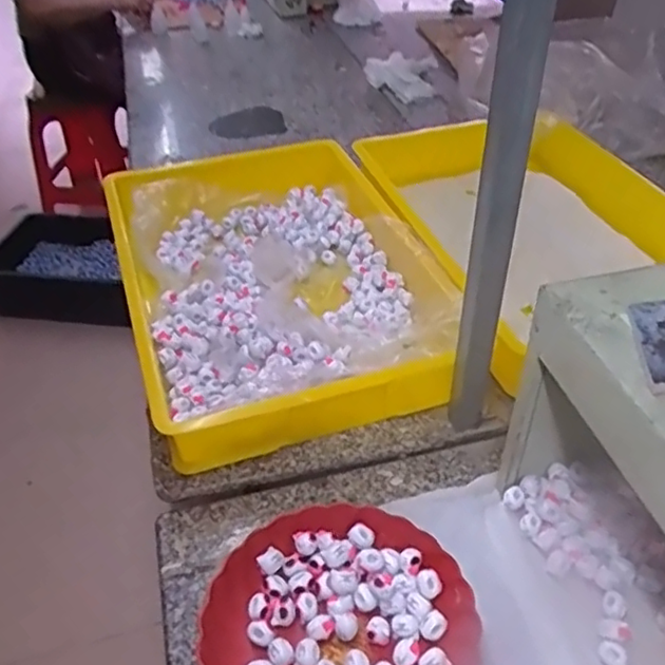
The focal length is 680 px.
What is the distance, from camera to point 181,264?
1.107 m

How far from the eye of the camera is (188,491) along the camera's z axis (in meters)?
0.790

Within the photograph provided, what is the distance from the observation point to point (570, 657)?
24.47 inches

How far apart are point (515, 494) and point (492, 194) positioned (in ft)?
1.059

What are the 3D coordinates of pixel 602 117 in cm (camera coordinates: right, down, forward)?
(52.0, -41.5, 131.5)

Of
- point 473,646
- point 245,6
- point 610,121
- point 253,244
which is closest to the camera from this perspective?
point 473,646

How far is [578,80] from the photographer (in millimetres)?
1294

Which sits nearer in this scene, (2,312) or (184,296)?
(184,296)

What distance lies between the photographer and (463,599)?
64.4 cm

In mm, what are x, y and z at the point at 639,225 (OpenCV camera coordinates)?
(540, -189, 1201)

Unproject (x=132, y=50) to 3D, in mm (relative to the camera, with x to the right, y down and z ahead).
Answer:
(-626, -884, 2134)

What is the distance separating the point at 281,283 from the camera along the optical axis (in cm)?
91.9

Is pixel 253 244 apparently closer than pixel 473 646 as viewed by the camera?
No

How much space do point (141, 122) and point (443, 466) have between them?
1180 mm

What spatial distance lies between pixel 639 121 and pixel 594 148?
165mm

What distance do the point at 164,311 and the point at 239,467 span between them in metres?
0.298

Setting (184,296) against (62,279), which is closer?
(184,296)

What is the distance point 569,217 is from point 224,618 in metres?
0.871

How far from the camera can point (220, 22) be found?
2026 mm

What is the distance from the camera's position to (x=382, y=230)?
1.080 m

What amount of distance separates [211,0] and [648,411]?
2113mm

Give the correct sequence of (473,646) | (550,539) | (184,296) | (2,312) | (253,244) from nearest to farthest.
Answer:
1. (473,646)
2. (550,539)
3. (184,296)
4. (253,244)
5. (2,312)

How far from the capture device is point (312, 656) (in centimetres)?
62.1
